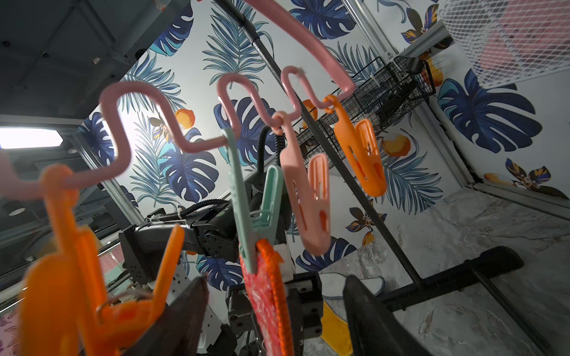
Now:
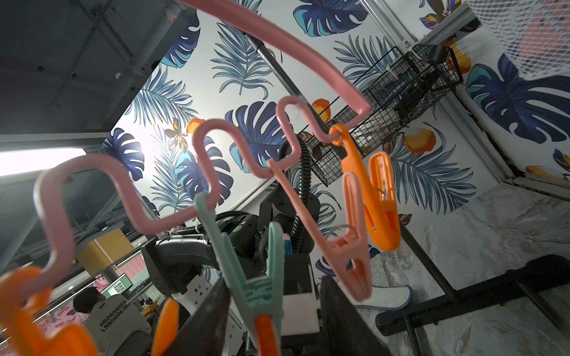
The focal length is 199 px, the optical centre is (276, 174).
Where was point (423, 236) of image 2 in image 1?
[396, 233]
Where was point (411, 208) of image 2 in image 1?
[386, 208]
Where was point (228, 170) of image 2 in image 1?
[214, 163]
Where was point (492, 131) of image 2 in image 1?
[458, 141]
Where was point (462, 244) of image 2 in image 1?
[429, 239]
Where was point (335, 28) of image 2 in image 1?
[325, 34]
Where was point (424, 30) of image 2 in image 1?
[404, 44]
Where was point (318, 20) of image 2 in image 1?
[310, 25]
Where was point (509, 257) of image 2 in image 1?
[467, 250]
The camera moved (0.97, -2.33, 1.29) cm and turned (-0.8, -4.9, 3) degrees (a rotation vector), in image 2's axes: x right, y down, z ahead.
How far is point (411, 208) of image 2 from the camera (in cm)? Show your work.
In image 1: (386, 208)
Lens distortion: small
With the camera's turn undone = (386, 208) rotated by (0.8, 4.9, -3) degrees = (411, 200)
Disparity in y = 200 - 208 = -8 px, too small to triangulate
Estimated depth ≈ 62.5 cm
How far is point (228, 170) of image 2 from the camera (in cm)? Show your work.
In image 1: (214, 163)
Lens distortion: small
With the camera's turn undone = (214, 163) rotated by (0.8, 4.9, -3) degrees = (232, 163)
Disparity in y = 163 - 170 = -7 px, too small to triangulate
Estimated depth ≈ 72.1 cm
